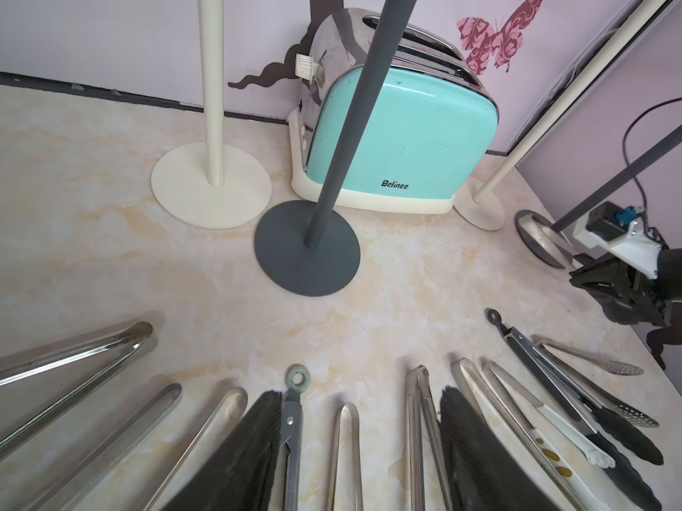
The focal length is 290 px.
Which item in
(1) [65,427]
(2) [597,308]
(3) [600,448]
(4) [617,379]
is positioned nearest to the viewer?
(1) [65,427]

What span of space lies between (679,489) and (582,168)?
57.7cm

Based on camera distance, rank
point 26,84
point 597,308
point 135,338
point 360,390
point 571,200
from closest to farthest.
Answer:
1. point 135,338
2. point 360,390
3. point 26,84
4. point 597,308
5. point 571,200

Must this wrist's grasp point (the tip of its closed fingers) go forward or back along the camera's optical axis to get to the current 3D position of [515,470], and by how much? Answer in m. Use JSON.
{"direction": "back", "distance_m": 0.034}

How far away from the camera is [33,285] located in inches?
10.45

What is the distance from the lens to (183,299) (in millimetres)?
298

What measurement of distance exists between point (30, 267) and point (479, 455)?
37.1cm

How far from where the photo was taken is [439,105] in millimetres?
317

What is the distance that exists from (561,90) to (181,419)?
923mm

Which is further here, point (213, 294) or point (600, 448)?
point (600, 448)

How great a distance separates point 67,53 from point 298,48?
0.982 ft

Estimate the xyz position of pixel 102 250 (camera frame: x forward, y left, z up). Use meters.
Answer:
(0.297, 0.235, 0.006)

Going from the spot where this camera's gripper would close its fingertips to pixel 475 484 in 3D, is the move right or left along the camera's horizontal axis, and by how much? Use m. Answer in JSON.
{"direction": "right", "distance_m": 0.028}

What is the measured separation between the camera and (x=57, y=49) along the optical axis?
373mm

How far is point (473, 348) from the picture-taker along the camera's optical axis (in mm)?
382

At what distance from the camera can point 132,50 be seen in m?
0.394

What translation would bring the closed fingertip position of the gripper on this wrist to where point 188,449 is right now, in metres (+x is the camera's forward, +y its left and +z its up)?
(0.141, 0.125, -0.096)

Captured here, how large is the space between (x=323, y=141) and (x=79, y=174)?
270 millimetres

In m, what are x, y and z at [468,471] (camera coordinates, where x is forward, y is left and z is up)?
(0.074, -0.033, -0.052)

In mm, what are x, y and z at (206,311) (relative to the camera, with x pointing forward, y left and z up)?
(300, 135, -52)

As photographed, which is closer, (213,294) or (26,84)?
(213,294)

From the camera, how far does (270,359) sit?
29.5 centimetres

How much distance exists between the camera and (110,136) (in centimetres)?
36.4

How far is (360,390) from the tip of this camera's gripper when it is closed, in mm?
228

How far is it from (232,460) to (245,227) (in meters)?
0.321

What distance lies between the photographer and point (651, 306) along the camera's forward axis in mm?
313

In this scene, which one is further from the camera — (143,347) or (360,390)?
(360,390)
